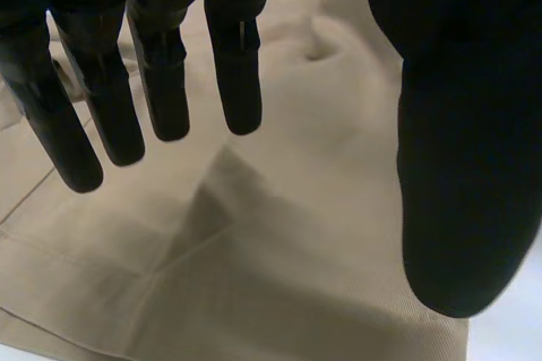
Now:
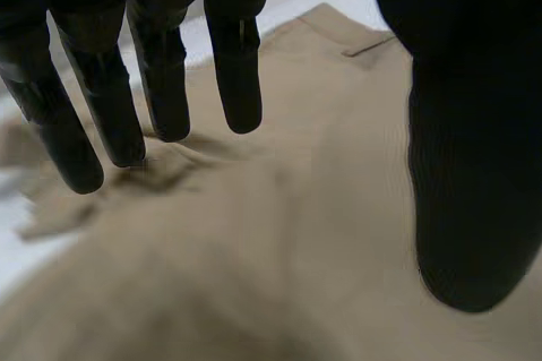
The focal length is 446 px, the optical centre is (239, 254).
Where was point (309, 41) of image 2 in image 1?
out of view
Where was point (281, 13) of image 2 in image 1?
out of view
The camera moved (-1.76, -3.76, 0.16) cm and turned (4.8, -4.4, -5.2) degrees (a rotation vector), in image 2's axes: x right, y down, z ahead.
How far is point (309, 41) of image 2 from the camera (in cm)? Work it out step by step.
In image 1: out of view, so can't triangulate
Depth by eye ≈ 47.6 cm
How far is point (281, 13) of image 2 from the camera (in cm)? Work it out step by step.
In image 1: out of view, so can't triangulate
Depth by eye ≈ 72.3 cm
